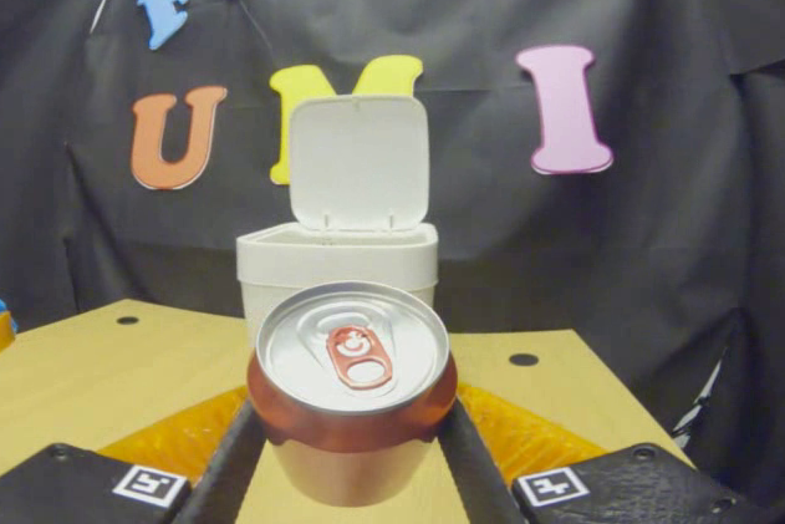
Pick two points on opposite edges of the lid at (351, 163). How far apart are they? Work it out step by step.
Real size ≈ 18.5 cm
Edges: (289, 163), (428, 163)
Apparent size = 428 − 289 = 139 px
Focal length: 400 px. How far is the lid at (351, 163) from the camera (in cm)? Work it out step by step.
Distance from the camera = focal length × real size / apparent size = 400 × 18.5 / 139 = 53.2 cm
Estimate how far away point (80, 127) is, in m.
0.967
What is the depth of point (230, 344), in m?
0.724
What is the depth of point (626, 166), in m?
0.642
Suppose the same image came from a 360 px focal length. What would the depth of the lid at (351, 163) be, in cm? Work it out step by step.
Distance from the camera = focal length × real size / apparent size = 360 × 18.5 / 139 = 47.9 cm
